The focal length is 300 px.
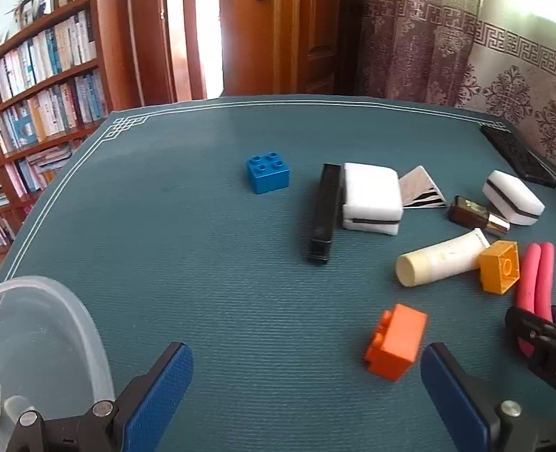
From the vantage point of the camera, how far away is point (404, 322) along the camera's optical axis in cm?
14.1

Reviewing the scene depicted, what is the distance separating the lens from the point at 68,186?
0.315m

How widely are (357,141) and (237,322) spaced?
0.872 feet

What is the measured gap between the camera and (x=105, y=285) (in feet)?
0.661

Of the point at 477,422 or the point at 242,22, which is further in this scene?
the point at 242,22

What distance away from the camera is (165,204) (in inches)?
10.53

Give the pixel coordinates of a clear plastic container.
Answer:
[43, 300]

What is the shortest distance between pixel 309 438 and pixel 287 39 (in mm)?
687

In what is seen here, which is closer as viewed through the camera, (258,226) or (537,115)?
(258,226)

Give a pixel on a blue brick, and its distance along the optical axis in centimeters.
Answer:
(268,171), 26.1 centimeters

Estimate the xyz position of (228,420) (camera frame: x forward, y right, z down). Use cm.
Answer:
(13.3, -2.9, 10.2)

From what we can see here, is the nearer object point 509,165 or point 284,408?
point 284,408

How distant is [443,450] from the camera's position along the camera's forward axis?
0.110 m

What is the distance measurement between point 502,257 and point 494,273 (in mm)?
14

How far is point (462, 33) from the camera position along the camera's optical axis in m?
0.400

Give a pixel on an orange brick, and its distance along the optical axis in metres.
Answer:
(397, 341), 0.134 metres

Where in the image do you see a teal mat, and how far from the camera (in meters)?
[214,231], 0.237 meters

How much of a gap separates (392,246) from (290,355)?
4.60 inches

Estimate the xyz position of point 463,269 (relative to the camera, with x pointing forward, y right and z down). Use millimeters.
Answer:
(190, 137, 29)

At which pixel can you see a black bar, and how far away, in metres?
[325, 212], 0.211 metres

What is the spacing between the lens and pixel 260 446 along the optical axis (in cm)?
12.3

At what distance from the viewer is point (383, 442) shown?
0.120m
